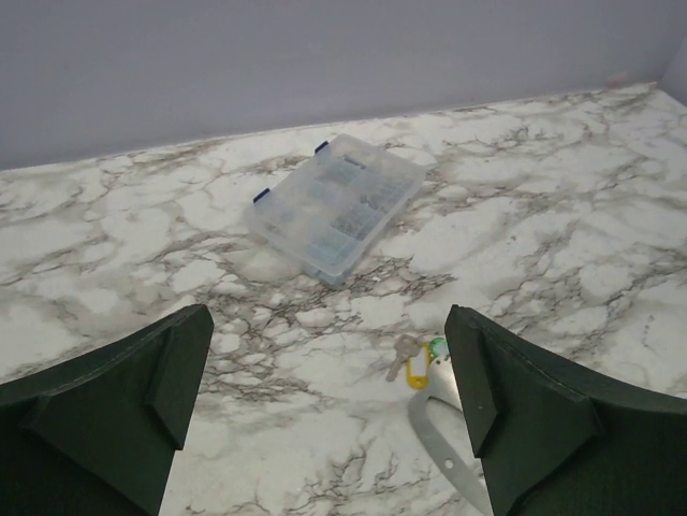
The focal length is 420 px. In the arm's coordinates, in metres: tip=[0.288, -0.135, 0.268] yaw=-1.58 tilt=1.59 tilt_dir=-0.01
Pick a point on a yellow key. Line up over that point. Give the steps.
Yellow key: at (417, 372)
Going straight down, the gripper lands at: (325, 489)
Gap right in the image: about 0.085 m
Gap up in the image: about 0.102 m
Image right, in the arm's axes = (cos(yaw), sin(yaw)) = (cos(-1.58), sin(-1.58)) = (-0.009, -1.000)
Image up, in the arm's axes = (-sin(yaw), cos(yaw)) = (1.000, -0.009)
Move = gap right * image right + gap up * image up = 0.085 * (-0.009, -1.000) + 0.102 * (1.000, -0.009) = (0.101, -0.086) m
New position = tip + move = (0.288, -0.135) + (0.101, -0.086) = (0.389, -0.221) m
Distance to move = sqrt(0.101^2 + (-0.086)^2) = 0.133 m
Already lined up (within 0.02 m)? 0.133 >= 0.02, so no
